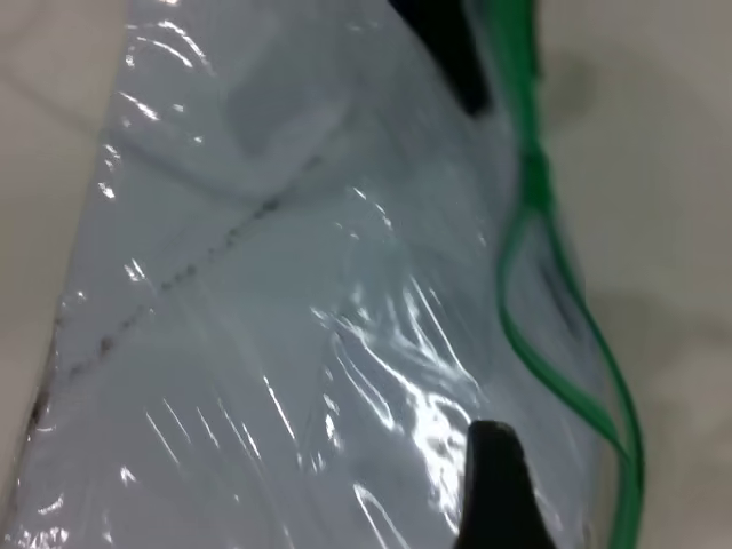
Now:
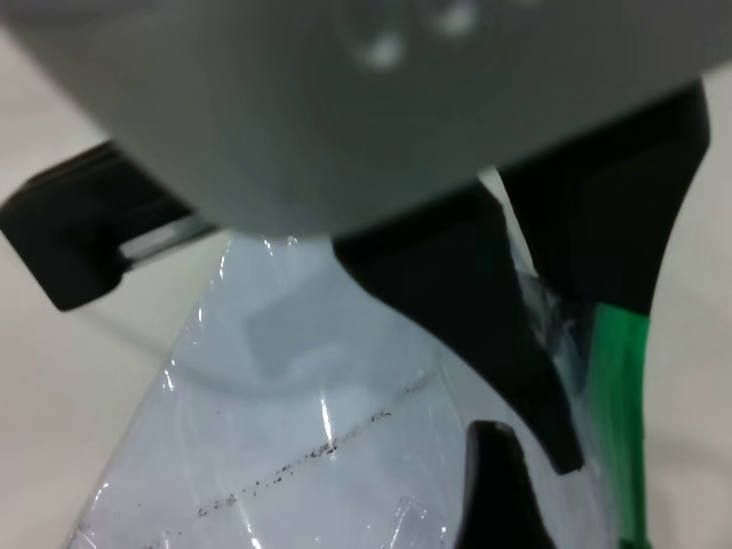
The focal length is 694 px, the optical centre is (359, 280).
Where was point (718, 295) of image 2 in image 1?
out of view
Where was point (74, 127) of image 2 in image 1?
out of view
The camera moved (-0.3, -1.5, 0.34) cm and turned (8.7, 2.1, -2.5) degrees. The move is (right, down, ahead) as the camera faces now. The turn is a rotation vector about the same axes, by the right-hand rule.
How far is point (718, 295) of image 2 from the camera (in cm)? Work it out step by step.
In image 1: out of view, so can't triangulate
Depth: about 27.9 cm
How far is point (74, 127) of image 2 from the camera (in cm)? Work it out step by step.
In image 1: out of view, so can't triangulate
Depth: about 30.7 cm
